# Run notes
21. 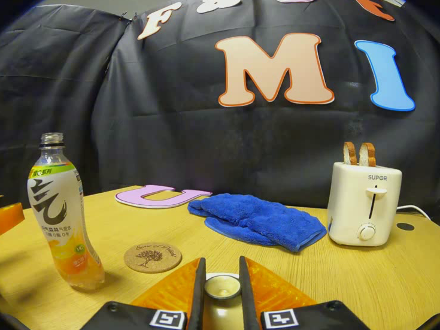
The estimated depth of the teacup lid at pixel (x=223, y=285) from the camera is 11.0cm.
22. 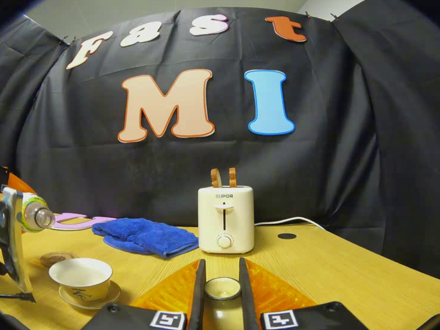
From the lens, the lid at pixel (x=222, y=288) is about 10.8cm away.
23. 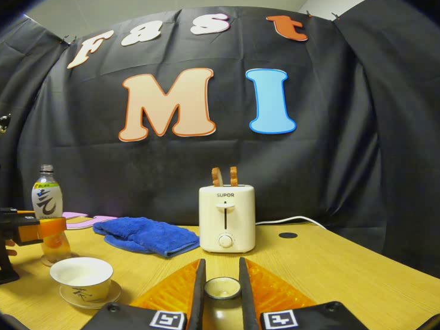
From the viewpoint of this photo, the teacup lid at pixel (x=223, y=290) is 10.7cm away.
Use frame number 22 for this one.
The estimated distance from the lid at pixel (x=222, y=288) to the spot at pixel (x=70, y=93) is 113.8cm.
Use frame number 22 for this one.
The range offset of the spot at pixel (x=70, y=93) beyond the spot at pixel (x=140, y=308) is 66.7cm.
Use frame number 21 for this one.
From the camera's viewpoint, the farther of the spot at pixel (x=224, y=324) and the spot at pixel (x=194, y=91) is the spot at pixel (x=194, y=91).
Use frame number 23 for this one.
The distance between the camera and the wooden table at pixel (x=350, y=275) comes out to 23.1cm.
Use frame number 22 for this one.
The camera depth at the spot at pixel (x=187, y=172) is 72.6cm.
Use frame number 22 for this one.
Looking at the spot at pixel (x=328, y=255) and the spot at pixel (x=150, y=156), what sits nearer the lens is the spot at pixel (x=328, y=255).
